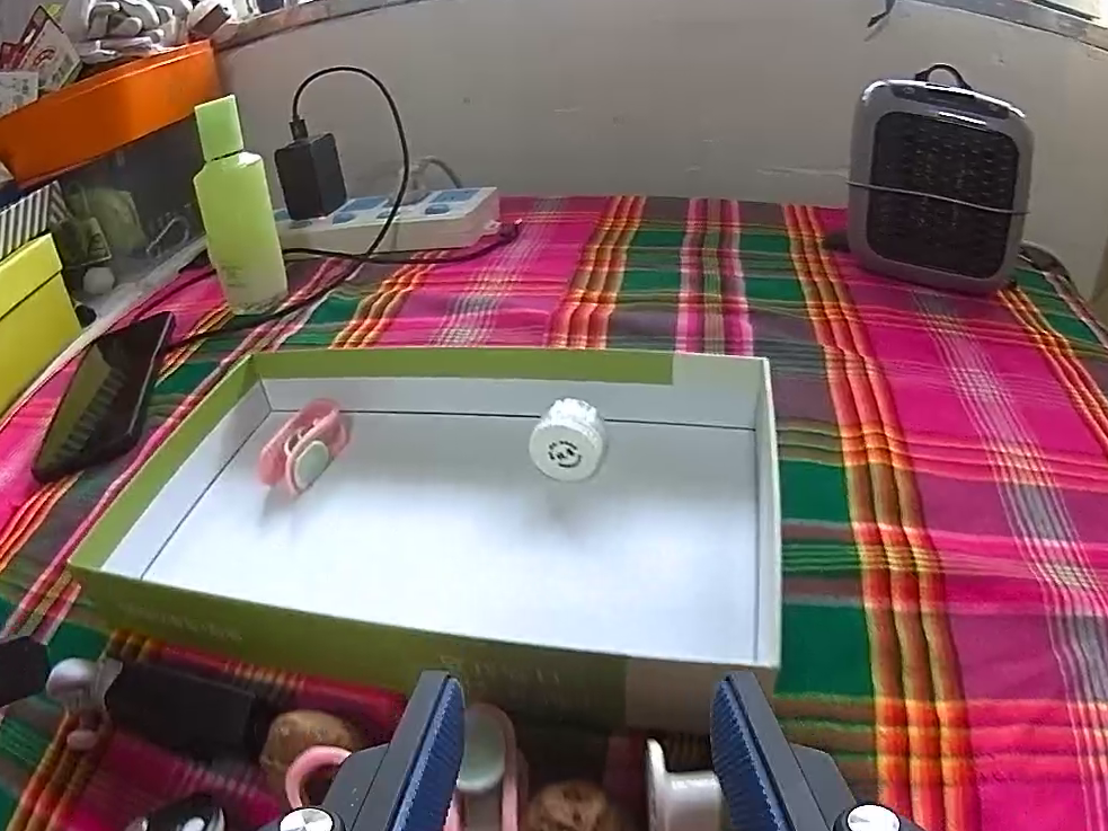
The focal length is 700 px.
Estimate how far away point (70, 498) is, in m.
0.296
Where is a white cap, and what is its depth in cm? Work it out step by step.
Position in the image: (570, 435)
Edges: (566, 399), (566, 480)
Span in pixels = 480 − 399 = 81 px
Real span ≈ 3.1 cm
Depth = focal length × real span ÷ span in pixels = 700 × 3.1 ÷ 81 = 26.8 cm
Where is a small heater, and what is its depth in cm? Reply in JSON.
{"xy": [939, 160], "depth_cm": 34.0}
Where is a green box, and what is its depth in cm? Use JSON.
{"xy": [608, 598], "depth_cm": 22.7}
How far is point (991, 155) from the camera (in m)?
0.321
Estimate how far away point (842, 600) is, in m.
0.218
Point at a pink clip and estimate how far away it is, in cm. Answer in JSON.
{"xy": [307, 445], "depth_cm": 27.6}
